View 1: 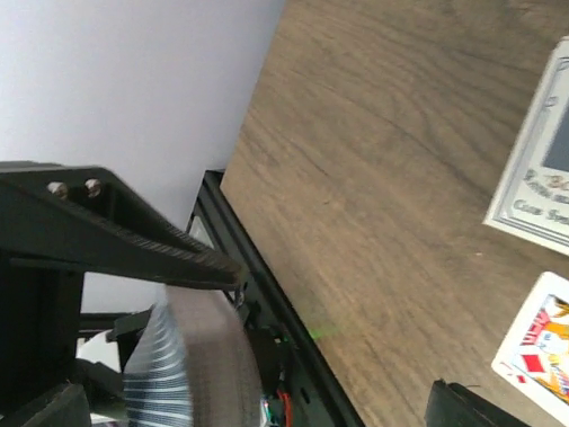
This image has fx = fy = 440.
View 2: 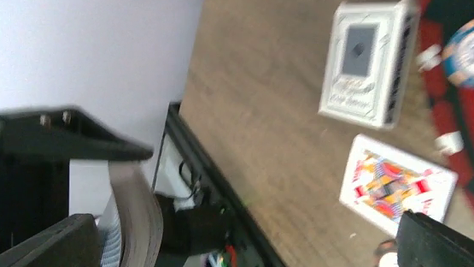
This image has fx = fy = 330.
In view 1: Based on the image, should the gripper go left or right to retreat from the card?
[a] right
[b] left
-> b
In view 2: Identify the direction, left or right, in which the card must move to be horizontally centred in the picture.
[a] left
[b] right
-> a
